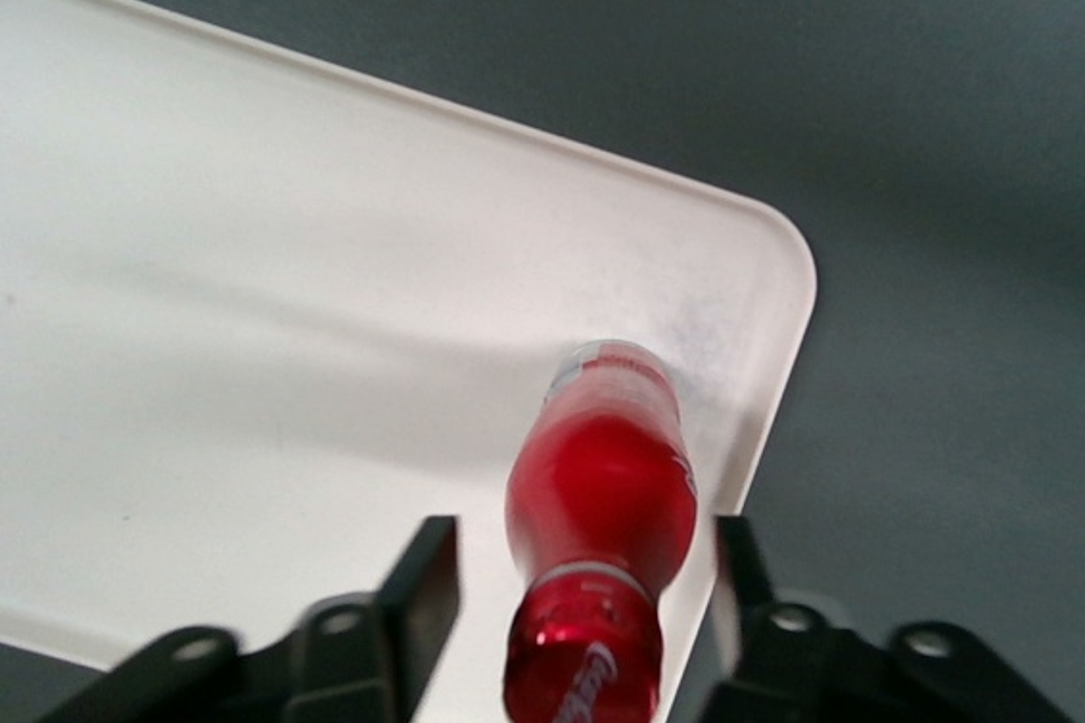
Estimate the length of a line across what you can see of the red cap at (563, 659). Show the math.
Actual size ~ 2.5 cm
Edge pixels: (508, 654), (657, 668)
Size in pixels = sqrt((657 - 508)**2 + (668 - 654)**2) = 150 px
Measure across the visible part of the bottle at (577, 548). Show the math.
Actual size ~ 4.2 cm
Edge pixels: (512, 548), (686, 550)
Size in pixels = sqrt((686 - 512)**2 + (550 - 548)**2) = 174 px
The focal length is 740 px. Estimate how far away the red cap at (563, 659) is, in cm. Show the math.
Depth = focal length * actual size / size in pixels = 740 * 2.5 / 150 = 12.3 cm
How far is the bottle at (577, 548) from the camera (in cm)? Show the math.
Depth = focal length * actual size / size in pixels = 740 * 4.2 / 174 = 17.9 cm
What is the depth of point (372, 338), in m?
0.300
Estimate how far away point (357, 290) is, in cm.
29.7
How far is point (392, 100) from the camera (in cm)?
28.8
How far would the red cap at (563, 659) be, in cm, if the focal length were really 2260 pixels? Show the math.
Depth = focal length * actual size / size in pixels = 2260 * 2.5 / 150 = 37.7 cm
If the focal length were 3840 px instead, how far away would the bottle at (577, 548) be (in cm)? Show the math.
Depth = focal length * actual size / size in pixels = 3840 * 4.2 / 174 = 92.7 cm
